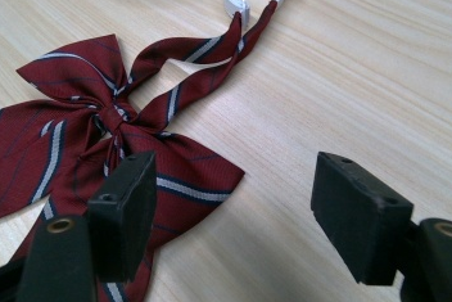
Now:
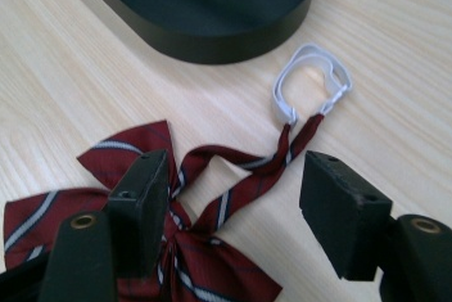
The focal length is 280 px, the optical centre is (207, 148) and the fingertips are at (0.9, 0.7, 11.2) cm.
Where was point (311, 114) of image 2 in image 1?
[265, 6]
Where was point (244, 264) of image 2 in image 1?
[199, 152]
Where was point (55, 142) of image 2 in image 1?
[2, 71]
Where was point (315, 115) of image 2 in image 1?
[268, 3]
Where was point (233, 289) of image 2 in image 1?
[187, 176]
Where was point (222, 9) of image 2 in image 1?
out of view
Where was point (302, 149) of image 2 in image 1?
[257, 38]
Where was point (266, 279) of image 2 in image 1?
[225, 164]
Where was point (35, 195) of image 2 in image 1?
out of view
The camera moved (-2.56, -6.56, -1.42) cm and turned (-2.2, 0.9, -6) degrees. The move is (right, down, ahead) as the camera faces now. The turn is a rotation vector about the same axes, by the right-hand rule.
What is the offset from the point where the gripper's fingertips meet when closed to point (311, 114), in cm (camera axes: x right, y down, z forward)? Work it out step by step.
Match in image 1: (265, 6)
Lens distortion: small
With the camera's turn undone = (265, 6) rotated by (2.2, -0.9, 6) degrees = (277, 0)
Shift in y = 0 - 114 = -114 px
Pixels from centre = 0 - 148 = -148 px
Depth = (focal length × move down - pixels from centre × move ahead) / shift = (280 × (-6.56) - (-148) × (-1.42)) / (-114) = (-1836.8 - 210.16) / (-114) = -2046.96 / (-114) = 18.0 cm
Right of the camera = (x - centre x) × depth / focal length = (311 - 207) × 18.0 / 280 = 6.7 cm
Down from the camera = (y - centre y) × depth / focal length = (114 - 148) × 18.0 / 280 = -2.2 cm
Offset = (right, down, depth) - fingertips = (6.7, -2.2, 18.0) - (0.9, 0.7, 11.2) = (5.8, -2.9, 6.8) cm
Would closing now pinch that exact spot? no
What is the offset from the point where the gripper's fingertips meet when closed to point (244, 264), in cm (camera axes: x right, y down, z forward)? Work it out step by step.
Match in image 1: (199, 152)
Lens distortion: small
With the camera's turn undone = (199, 152) rotated by (2.2, -0.9, 6) degrees = (195, 140)
Shift in y = 140 - 264 = -124 px
Pixels from centre = 140 - 148 = -8 px
Depth = (focal length × move down - pixels from centre × move ahead) / shift = (280 × (-6.56) - (-8) × (-1.42)) / (-124) = (-1836.8 - 11.36) / (-124) = -1848.16 / (-124) = 14.9 cm
Right of the camera = (x - centre x) × depth / focal length = (244 - 207) × 14.9 / 280 = 2.0 cm
Down from the camera = (y - centre y) × depth / focal length = (264 - 148) × 14.9 / 280 = 6.2 cm
Offset = (right, down, depth) - fingertips = (2.0, 6.2, 14.9) - (0.9, 0.7, 11.2) = (1.1, 5.5, 3.7) cm
Would closing now pinch that exact spot? no
